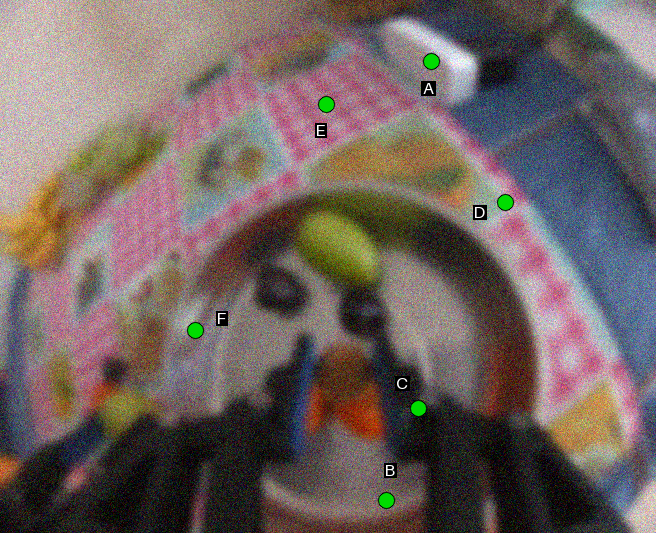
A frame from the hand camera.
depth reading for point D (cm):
16.9
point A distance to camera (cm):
18.7
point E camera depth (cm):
25.0
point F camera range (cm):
19.1
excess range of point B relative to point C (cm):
6.1
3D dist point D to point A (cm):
13.0
